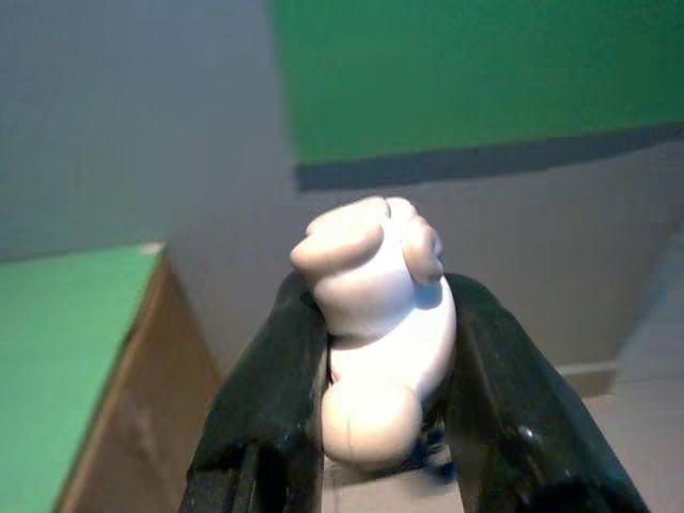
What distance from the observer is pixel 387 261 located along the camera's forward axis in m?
0.072

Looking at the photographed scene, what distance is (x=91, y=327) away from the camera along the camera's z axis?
1.629 feet

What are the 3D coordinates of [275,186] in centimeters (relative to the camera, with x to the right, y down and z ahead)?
(-8.5, -8.7, 53.0)

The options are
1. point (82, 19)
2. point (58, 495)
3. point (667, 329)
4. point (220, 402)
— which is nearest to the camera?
point (220, 402)

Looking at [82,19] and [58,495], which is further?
[82,19]

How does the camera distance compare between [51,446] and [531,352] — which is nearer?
[531,352]

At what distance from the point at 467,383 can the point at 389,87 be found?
1.401 feet

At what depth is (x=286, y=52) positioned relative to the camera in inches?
16.65

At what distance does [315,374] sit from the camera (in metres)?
0.065

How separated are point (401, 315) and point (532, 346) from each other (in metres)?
0.021

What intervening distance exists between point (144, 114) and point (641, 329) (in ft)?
2.890

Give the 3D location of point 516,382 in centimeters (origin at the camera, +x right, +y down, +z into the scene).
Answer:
(2.4, 1.7, 6.1)

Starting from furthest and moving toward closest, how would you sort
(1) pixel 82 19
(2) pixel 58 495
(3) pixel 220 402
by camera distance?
(1) pixel 82 19, (2) pixel 58 495, (3) pixel 220 402

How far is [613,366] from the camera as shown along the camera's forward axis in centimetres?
84.0

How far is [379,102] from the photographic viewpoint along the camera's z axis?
45.6 cm

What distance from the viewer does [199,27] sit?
0.414 m

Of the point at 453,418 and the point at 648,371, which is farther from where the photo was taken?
the point at 648,371

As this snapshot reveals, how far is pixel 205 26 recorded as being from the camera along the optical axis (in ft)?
1.357

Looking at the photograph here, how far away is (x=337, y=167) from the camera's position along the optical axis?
514 mm

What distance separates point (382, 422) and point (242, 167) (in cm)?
48.6

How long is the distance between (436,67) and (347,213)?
41.3cm

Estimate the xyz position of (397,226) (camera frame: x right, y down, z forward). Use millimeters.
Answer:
(9, -6, 78)

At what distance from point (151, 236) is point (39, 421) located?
0.252m
